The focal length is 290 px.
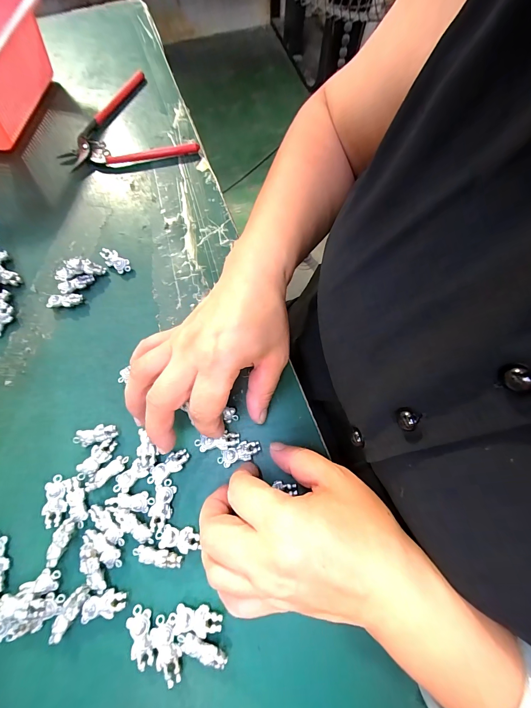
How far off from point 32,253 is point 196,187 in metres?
0.174

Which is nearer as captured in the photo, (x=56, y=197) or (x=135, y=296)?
(x=135, y=296)

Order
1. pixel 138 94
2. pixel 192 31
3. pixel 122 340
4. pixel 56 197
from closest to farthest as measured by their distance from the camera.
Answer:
pixel 122 340 < pixel 56 197 < pixel 138 94 < pixel 192 31

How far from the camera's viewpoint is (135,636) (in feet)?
0.607

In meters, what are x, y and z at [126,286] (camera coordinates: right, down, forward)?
(-0.131, -0.064, 0.277)

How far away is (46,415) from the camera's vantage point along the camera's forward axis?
0.781 feet

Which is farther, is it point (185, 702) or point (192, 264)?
point (192, 264)

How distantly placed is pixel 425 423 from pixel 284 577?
0.340 ft

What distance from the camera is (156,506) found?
0.688 feet

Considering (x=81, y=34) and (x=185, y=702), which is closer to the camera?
(x=185, y=702)

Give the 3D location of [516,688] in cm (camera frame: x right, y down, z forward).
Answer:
(11.3, 15.1, 13.3)

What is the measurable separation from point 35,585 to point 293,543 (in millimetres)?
180

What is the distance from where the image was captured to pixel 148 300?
27.1 cm

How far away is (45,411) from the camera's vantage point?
0.783 feet

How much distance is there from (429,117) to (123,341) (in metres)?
0.255

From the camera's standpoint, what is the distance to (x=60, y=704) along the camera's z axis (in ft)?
0.596

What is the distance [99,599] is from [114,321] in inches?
8.08

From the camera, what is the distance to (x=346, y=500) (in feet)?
0.543

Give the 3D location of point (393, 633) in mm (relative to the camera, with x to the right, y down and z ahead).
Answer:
(63, 138, 145)

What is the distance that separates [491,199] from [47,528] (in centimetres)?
31.7

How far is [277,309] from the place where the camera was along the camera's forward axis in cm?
20.2

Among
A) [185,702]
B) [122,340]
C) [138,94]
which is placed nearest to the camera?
[185,702]

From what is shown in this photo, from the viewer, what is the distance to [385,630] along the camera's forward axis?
14.6cm
